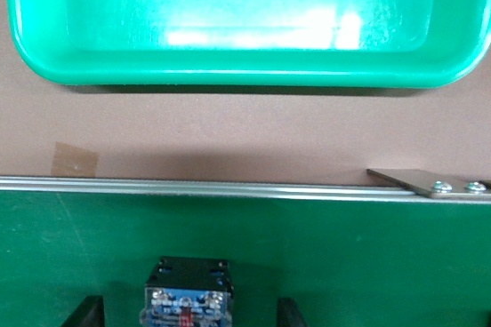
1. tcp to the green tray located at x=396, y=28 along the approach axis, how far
approximately 4.7 centimeters
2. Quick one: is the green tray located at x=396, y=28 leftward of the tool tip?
no
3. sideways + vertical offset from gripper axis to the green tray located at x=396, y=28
11.4 centimeters right and 14.5 centimeters up
